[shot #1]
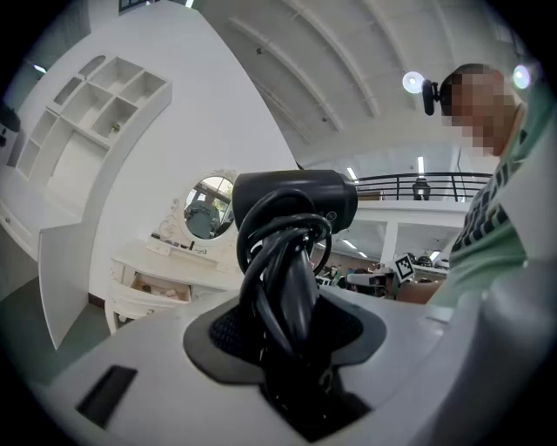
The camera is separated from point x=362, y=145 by 3.92 m.
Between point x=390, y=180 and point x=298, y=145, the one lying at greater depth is point x=298, y=145.
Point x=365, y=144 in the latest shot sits 3.85 m from the camera.
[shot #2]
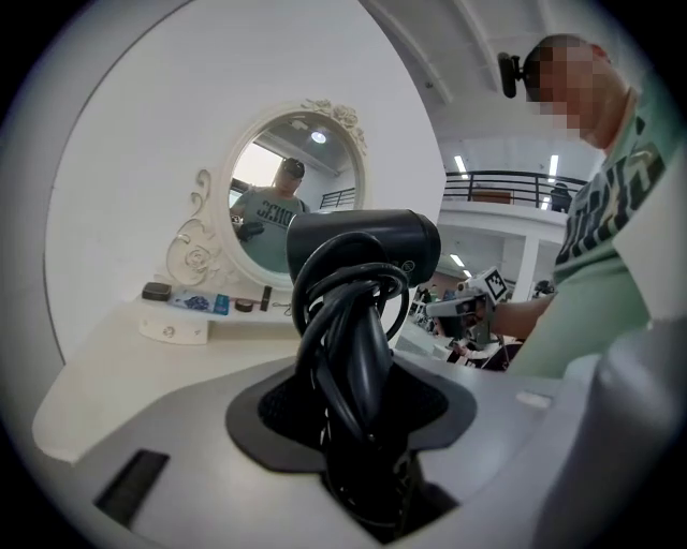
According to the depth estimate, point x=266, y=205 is 0.45 m from the camera.
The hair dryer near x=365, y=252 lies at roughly 0.11 m from the camera.
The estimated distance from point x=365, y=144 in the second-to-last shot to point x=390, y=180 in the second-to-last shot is 2.00 m.
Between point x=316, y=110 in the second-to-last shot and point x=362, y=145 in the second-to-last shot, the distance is 2.10 m.
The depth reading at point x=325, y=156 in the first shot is 4.80 m.
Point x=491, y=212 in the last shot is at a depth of 2.01 m.
